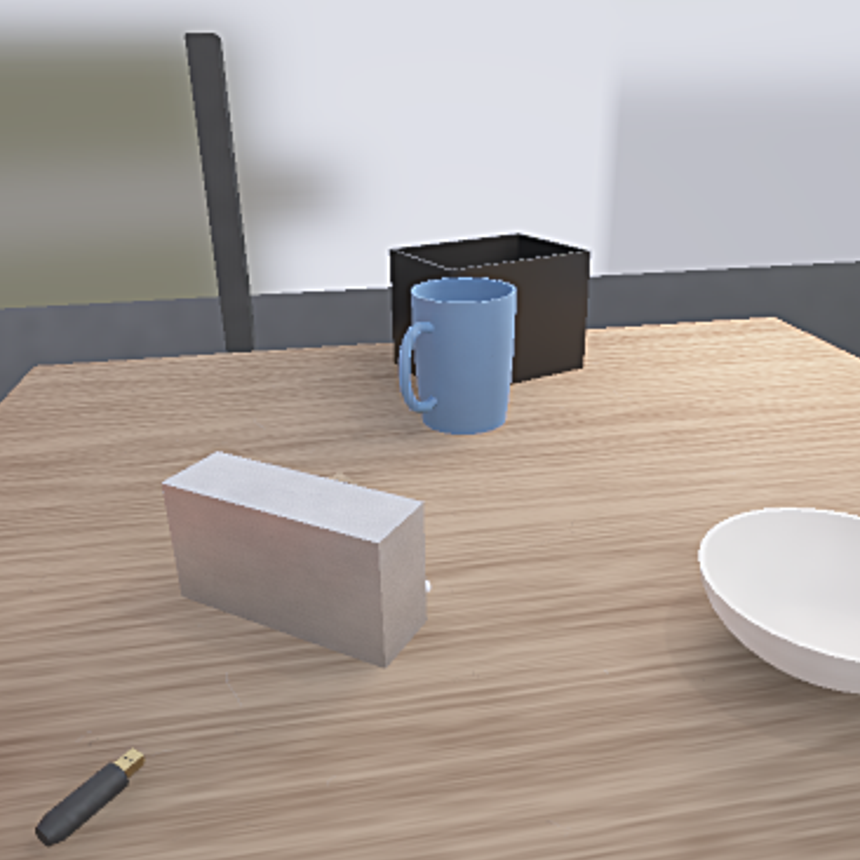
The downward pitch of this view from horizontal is 24 deg.
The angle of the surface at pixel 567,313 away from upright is 0 deg.
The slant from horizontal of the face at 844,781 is 0 deg.
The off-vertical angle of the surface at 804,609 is 88 deg.
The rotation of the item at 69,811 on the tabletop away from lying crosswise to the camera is 58 deg.
